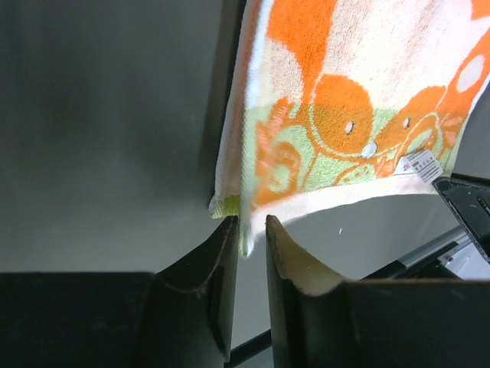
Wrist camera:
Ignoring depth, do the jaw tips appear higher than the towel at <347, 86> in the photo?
no

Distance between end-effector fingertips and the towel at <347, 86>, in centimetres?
~9.5 cm

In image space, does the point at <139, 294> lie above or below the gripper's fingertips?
below

